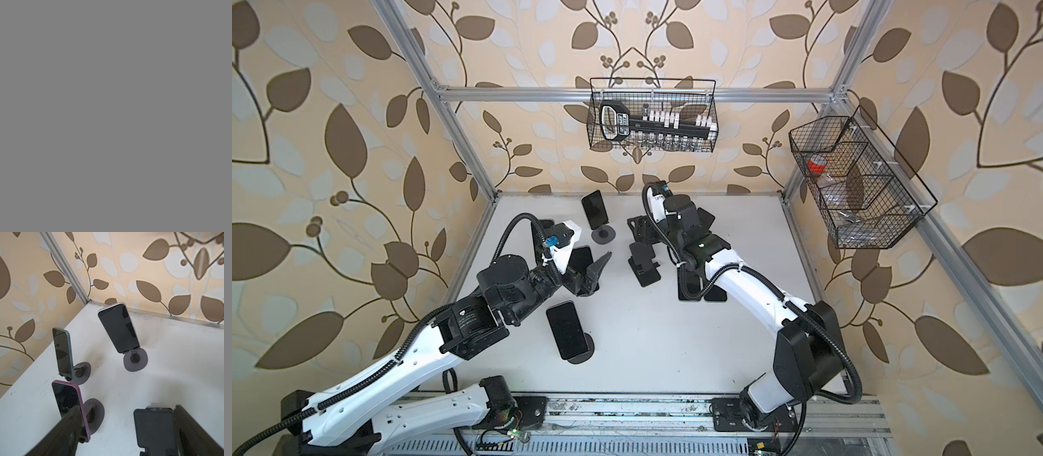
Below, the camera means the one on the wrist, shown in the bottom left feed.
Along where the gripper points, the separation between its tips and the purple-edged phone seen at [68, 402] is 12.4 cm.
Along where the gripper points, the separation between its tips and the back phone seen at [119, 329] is 24.5 cm.
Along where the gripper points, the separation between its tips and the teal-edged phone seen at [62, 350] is 25.1 cm.
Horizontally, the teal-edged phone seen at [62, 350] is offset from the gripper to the left.
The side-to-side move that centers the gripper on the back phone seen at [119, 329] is 1.7 cm left.
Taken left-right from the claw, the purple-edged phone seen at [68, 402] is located 12.5 cm left.
